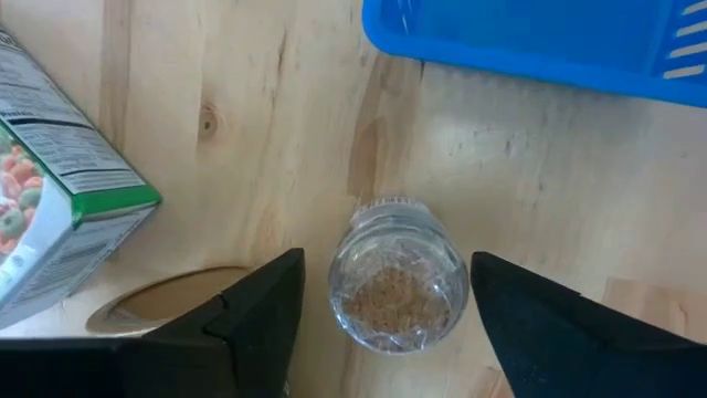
**Question:** in camera coordinates (x right, y down, z forward), what is the position of the small spice jar? use cm.
**Answer:** (1.0, 1.9, 8.9)

